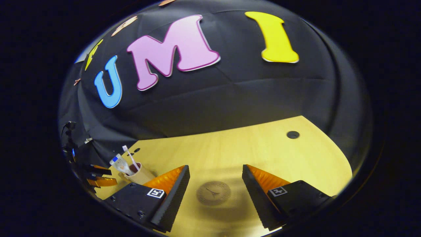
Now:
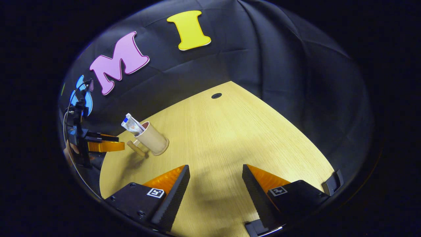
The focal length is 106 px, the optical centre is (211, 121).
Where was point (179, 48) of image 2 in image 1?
[263, 56]
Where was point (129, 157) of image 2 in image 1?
hidden
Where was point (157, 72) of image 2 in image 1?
[226, 81]
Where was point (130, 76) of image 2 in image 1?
[185, 75]
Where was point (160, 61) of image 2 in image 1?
[233, 66]
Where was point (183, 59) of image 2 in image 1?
[263, 74]
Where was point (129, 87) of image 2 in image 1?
[180, 90]
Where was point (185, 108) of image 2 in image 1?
[255, 143]
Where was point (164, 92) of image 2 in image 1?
[227, 112]
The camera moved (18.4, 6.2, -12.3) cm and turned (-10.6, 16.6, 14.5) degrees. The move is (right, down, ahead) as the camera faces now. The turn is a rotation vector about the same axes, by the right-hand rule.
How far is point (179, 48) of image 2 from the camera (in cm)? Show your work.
Match in image 1: (263, 56)
Lens distortion: too large to triangulate
Estimated depth: about 37.9 cm
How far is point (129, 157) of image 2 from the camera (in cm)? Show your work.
Match in image 1: hidden, so can't triangulate
Estimated depth: about 35.9 cm
